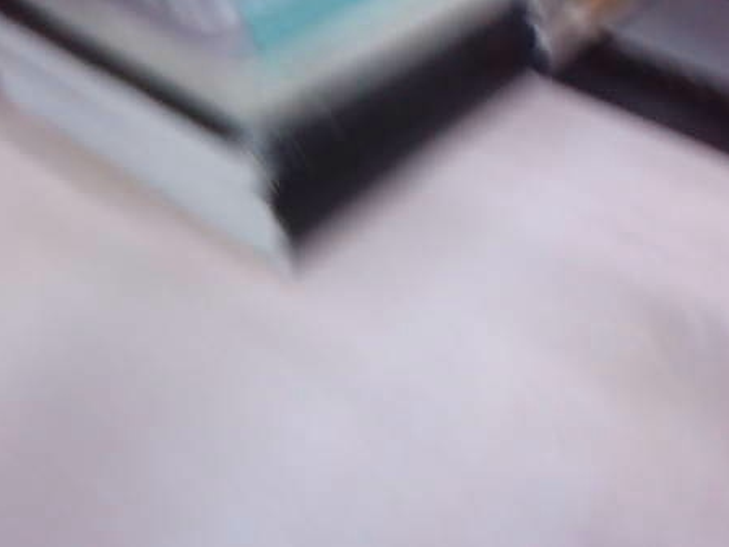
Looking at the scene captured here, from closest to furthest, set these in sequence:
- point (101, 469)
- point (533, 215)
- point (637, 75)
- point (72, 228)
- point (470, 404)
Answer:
point (101, 469)
point (470, 404)
point (72, 228)
point (533, 215)
point (637, 75)

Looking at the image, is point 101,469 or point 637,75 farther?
point 637,75

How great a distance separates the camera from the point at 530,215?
1.374 ft

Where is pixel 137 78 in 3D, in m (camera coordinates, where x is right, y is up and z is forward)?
(-0.109, 0.094, 0.355)

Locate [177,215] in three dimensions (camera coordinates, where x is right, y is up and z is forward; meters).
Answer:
(-0.094, 0.030, 0.369)

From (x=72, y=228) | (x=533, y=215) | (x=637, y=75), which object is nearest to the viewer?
(x=72, y=228)

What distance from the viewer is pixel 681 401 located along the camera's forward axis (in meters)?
0.330

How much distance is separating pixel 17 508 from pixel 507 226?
27.7 cm

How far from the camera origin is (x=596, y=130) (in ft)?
1.648

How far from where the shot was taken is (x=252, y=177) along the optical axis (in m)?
0.327

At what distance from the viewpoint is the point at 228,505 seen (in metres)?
0.256

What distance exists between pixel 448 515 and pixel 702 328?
17.8 cm

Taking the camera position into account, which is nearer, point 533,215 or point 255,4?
point 255,4

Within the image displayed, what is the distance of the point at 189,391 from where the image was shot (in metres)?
0.289

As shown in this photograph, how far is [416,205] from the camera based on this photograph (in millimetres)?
408

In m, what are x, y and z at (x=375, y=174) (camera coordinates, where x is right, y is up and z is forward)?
(0.006, 0.051, 0.383)

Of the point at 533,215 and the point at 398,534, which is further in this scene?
the point at 533,215

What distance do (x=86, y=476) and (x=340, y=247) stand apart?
168mm

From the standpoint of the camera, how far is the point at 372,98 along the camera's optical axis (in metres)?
0.387

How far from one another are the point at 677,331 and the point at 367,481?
0.596 feet

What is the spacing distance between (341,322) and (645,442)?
0.137 m

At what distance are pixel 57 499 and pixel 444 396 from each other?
6.13 inches

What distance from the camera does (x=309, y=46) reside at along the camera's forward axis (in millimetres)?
351
